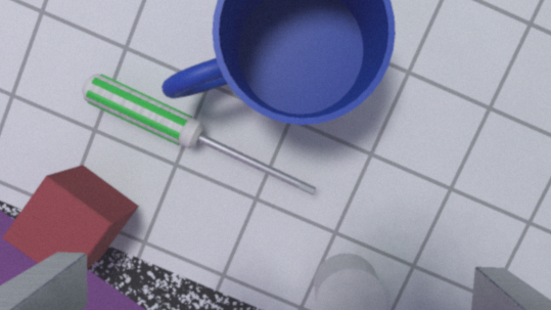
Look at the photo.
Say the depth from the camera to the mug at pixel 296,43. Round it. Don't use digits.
twenty-seven centimetres

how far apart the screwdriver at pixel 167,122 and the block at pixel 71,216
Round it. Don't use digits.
seven centimetres

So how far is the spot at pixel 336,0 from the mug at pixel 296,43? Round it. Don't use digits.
four centimetres

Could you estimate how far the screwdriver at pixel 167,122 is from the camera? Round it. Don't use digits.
twenty-seven centimetres

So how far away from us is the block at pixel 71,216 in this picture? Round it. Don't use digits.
twenty-five centimetres

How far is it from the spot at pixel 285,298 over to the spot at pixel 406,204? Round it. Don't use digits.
ten centimetres

